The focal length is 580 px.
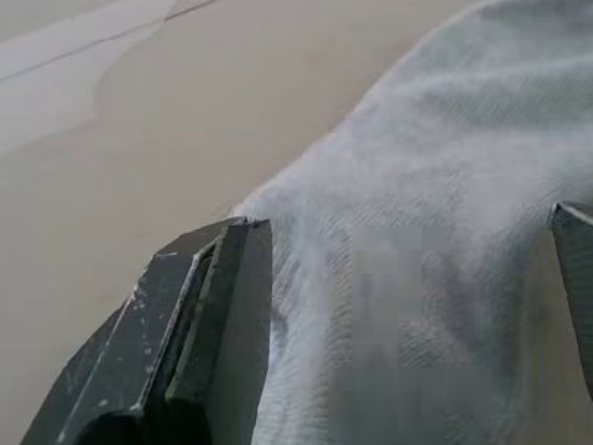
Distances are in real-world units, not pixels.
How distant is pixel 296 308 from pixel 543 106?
0.08 metres

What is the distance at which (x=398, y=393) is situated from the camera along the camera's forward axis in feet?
0.30

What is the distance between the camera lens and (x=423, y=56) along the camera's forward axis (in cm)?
14.7

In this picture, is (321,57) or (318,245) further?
(321,57)

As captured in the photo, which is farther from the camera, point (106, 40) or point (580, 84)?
point (106, 40)

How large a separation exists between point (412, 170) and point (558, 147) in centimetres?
3.3

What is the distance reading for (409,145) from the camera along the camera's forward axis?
0.13 metres

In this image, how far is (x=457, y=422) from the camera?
89 mm

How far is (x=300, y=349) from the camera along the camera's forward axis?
0.10m

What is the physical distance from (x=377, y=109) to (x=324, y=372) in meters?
0.07

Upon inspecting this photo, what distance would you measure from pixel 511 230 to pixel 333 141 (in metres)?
0.05

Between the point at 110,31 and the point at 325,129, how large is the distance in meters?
0.10

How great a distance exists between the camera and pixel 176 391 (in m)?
0.06

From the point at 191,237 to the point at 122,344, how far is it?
0.02 m

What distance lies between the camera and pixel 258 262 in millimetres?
85

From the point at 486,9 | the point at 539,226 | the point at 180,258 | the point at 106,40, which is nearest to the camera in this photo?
the point at 180,258

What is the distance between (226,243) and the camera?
0.08m

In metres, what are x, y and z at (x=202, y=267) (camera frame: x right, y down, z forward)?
(-0.011, 0.005, 0.073)

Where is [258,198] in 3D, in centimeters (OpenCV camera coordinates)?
(-0.8, -0.5, 12.6)

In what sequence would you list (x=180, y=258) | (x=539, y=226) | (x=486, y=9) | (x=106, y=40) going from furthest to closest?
(x=106, y=40) → (x=486, y=9) → (x=539, y=226) → (x=180, y=258)

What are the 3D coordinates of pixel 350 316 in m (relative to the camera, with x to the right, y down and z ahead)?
(0.009, 0.016, 0.098)

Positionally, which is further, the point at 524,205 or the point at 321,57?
the point at 321,57

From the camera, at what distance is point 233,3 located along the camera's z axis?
0.21 metres
